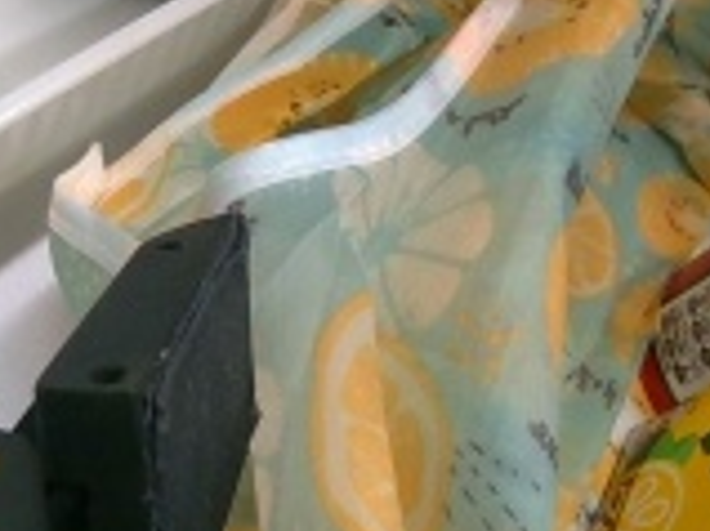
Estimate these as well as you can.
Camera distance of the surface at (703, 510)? 19.0 centimeters
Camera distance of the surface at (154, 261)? 9.4 centimeters
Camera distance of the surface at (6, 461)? 7.1 centimeters
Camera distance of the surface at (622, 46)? 18.4 centimeters
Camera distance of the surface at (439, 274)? 15.5 centimeters
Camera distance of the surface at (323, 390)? 13.2 centimeters
